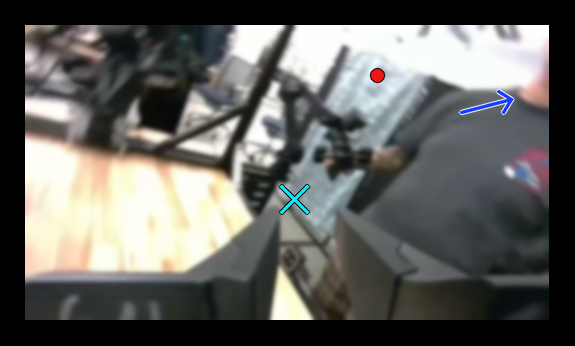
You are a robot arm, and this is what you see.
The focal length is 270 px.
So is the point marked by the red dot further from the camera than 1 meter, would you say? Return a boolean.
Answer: true
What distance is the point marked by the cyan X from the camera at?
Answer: approximately 3.022 meters
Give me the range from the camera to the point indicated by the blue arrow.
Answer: approximately 0.539 meters
